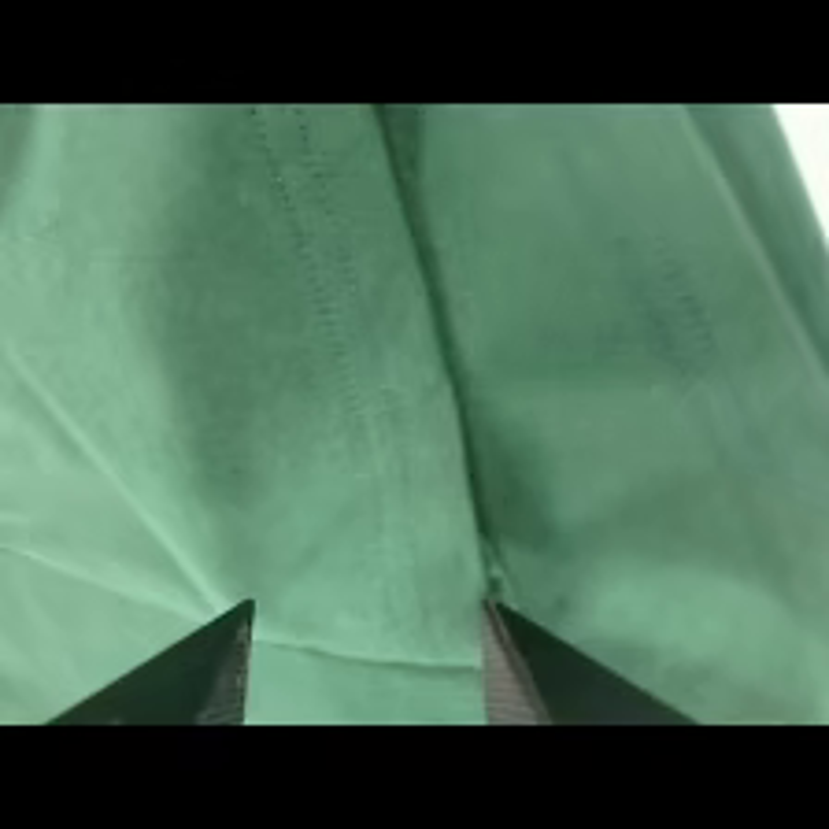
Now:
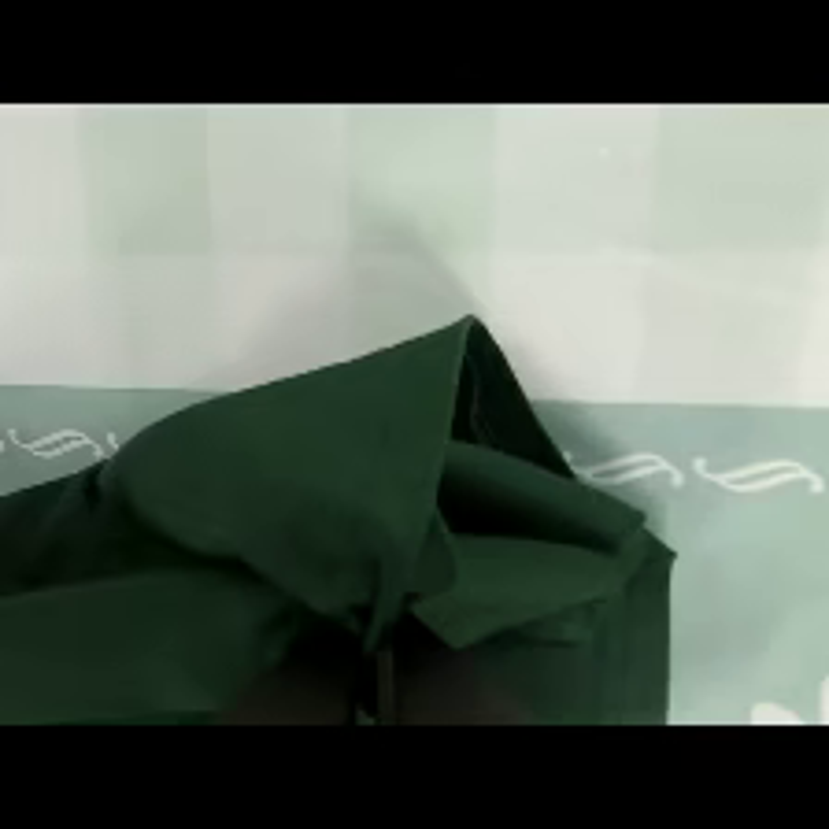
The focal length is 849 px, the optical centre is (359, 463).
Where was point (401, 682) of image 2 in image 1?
on the gripper
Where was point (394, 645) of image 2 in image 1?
on the gripper
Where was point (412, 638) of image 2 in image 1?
on the gripper
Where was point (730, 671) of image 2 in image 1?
out of view
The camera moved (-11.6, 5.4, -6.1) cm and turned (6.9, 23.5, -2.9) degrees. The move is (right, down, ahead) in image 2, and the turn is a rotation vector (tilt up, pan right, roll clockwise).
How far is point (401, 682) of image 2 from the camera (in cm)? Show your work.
In image 1: it moves with the camera, so can't triangulate
Depth ≈ 15.1 cm
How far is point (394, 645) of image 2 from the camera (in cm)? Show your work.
In image 1: it moves with the camera, so can't triangulate
Depth ≈ 16.5 cm
